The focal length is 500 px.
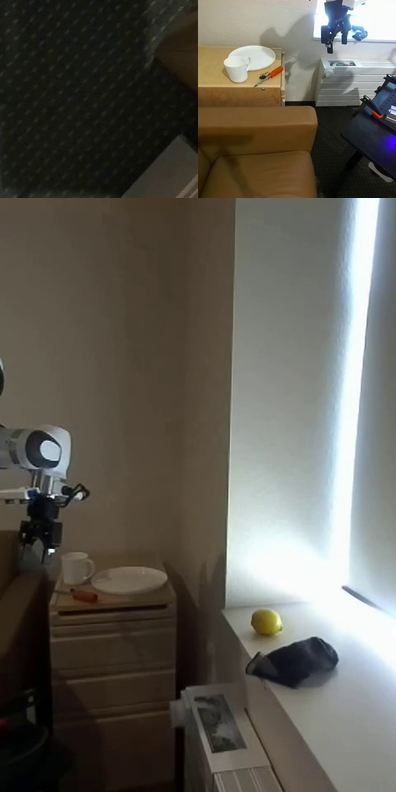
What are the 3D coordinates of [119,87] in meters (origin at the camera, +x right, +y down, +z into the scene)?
(0.042, -0.025, 1.105)

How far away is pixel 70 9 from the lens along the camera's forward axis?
1086mm

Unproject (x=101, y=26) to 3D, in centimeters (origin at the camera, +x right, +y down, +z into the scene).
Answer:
(0.4, -15.9, 109.1)

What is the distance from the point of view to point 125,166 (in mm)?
1120

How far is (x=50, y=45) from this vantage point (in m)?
1.093

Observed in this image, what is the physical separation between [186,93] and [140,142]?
0.144m

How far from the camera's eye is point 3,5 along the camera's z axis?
1081mm

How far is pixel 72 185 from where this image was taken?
3.684ft

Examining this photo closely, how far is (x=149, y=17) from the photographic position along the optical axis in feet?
3.578

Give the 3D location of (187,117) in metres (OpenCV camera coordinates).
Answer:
(0.188, 0.040, 1.112)

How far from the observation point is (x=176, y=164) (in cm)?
87.3

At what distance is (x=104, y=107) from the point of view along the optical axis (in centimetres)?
110.8

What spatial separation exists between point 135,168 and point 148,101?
0.152m

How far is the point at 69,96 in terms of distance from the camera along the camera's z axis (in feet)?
3.624
